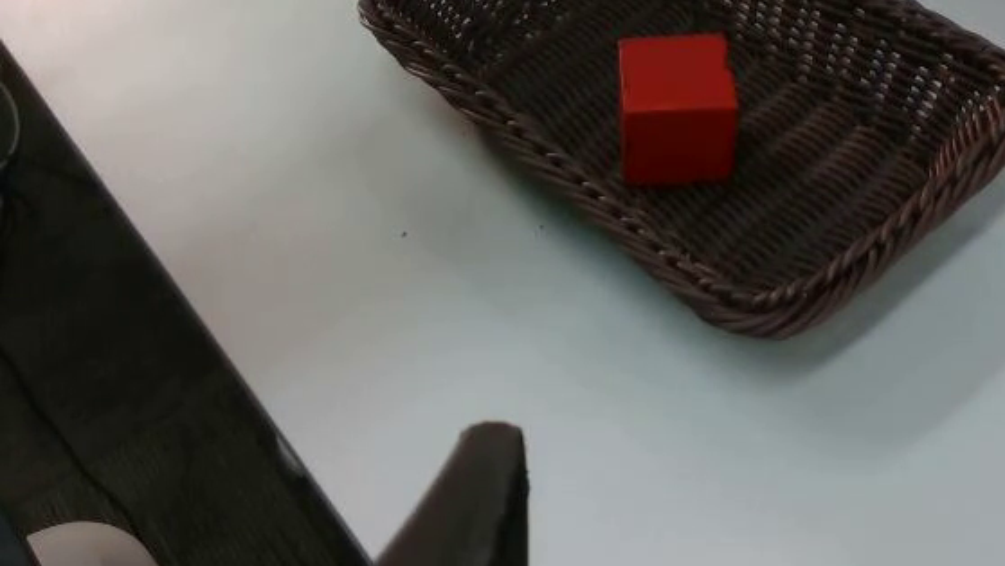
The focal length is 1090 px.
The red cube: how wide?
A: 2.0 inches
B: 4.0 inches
A
